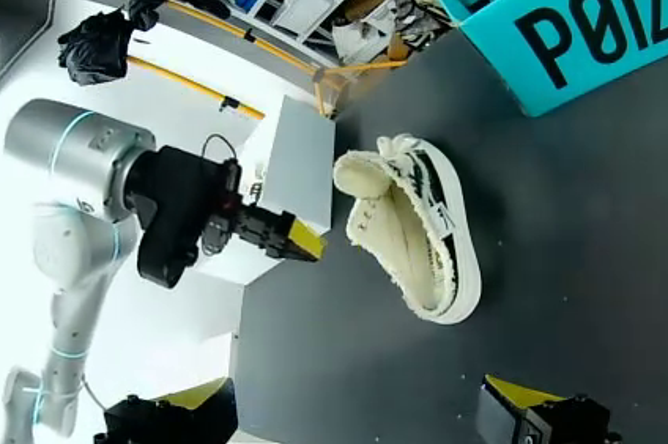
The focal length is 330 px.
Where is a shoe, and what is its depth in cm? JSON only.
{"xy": [400, 216], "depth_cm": 37.6}
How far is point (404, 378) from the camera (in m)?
0.38
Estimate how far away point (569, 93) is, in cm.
27.6
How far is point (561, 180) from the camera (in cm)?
28.3
